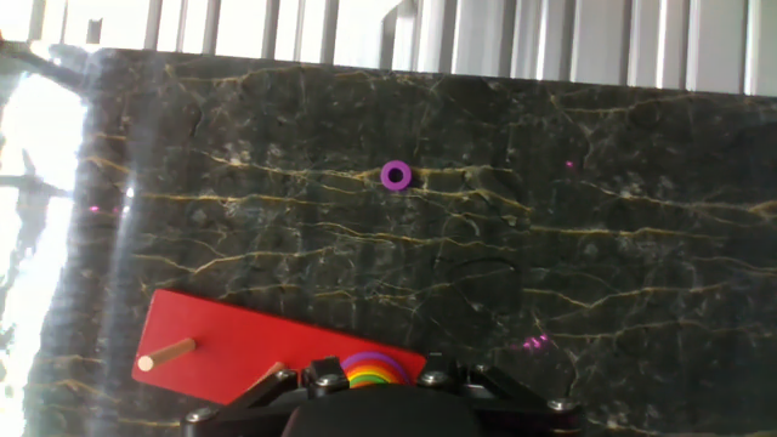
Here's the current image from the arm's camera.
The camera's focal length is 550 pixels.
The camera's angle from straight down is 3°.
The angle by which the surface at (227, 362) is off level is 2°.
